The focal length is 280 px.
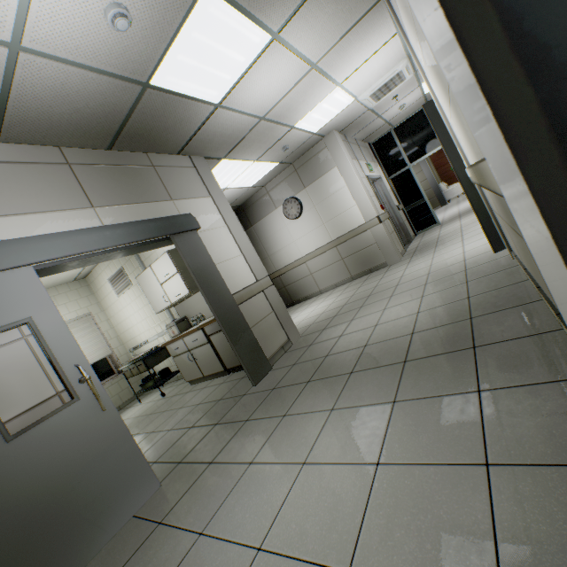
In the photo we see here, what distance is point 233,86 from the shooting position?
11.0ft

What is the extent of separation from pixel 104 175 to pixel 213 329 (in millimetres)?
2495

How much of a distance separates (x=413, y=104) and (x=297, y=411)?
27.7 ft

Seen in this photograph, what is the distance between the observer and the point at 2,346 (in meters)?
2.05

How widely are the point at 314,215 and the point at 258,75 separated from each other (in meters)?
4.02

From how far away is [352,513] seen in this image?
130 centimetres

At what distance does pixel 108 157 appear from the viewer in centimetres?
327

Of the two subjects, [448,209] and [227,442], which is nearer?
[227,442]

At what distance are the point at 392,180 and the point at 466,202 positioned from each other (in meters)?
3.89

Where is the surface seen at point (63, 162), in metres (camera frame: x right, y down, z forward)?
(-2.22, -1.22, 2.86)

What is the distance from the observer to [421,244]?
704 centimetres

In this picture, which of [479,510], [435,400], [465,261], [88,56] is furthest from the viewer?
[465,261]

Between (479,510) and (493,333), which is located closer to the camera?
(479,510)

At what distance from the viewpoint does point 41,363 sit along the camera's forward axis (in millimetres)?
2176

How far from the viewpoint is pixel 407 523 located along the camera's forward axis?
3.75ft

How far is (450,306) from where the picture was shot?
285 centimetres

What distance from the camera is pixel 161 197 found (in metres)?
3.63

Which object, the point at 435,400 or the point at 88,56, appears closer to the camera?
the point at 435,400

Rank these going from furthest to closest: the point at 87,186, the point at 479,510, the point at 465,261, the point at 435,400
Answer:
the point at 465,261 > the point at 87,186 > the point at 435,400 > the point at 479,510

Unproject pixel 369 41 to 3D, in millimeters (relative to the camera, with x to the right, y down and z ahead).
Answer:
(1179, -3309, 3871)

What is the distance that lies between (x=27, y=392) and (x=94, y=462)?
0.71 meters

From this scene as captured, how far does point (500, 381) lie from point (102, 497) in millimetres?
2802

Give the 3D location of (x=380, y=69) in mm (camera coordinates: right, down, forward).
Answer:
(1635, -3605, 4777)
